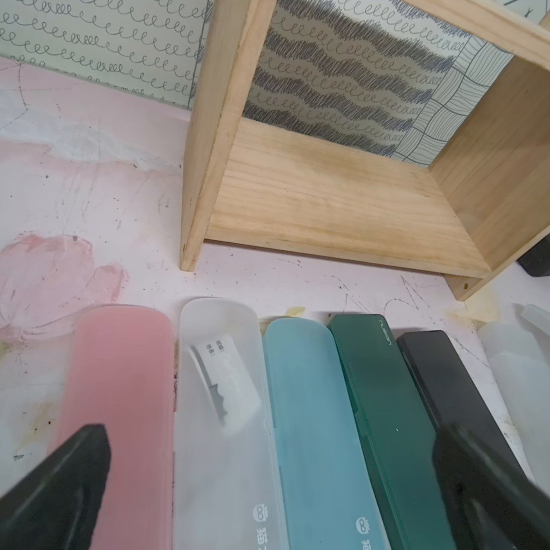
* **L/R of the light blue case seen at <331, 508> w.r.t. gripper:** Right
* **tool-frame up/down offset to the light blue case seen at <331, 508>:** 18.9 cm down
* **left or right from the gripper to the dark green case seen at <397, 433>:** Right
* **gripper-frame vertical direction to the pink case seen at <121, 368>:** Down
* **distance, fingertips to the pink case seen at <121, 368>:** 20.8 cm
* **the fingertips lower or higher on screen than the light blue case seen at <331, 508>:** Higher
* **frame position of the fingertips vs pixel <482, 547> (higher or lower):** Higher
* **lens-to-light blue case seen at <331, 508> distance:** 25.6 cm
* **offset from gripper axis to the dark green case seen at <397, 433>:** 11.0 cm right, 18.6 cm down
